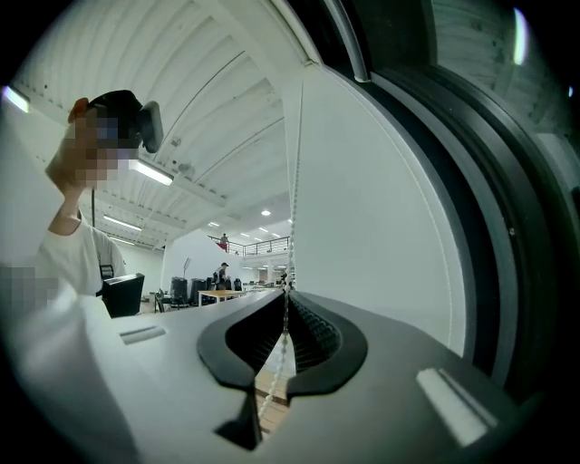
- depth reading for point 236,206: 213 cm
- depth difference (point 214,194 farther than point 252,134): 84 cm
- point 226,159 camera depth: 151 cm
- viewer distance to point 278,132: 127 cm
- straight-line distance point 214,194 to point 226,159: 82 cm
